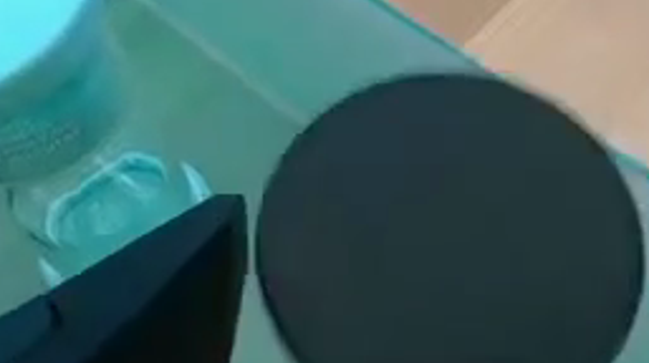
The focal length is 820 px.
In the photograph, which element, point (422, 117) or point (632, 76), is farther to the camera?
point (632, 76)

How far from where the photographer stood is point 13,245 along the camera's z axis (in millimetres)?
218

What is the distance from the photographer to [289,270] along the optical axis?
0.093 metres

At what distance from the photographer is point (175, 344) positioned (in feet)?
0.275

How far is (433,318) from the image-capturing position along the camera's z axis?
0.090 metres

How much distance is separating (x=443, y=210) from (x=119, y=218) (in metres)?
0.130

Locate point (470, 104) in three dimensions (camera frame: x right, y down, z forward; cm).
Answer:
(1.8, -0.9, 9.8)

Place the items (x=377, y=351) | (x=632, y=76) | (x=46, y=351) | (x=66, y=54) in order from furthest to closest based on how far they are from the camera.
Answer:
1. (x=632, y=76)
2. (x=66, y=54)
3. (x=377, y=351)
4. (x=46, y=351)

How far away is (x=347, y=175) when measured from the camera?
0.097 m

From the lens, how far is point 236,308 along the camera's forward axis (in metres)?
0.104

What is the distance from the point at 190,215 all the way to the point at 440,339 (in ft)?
0.110

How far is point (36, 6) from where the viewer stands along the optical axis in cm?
12.3

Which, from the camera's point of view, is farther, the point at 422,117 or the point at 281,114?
the point at 281,114

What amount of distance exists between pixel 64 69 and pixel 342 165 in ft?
0.171

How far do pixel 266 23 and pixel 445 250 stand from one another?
12.4cm

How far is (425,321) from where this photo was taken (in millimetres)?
90

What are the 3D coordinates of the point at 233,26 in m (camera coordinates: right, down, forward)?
(-0.024, -0.042, 0.217)

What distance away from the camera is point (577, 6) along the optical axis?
0.776 feet

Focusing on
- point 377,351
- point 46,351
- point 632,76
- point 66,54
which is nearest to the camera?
point 46,351

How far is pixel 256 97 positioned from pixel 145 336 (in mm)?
161

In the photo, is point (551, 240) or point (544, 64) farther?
point (544, 64)

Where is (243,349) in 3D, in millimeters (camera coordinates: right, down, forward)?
(-19, 39, 199)
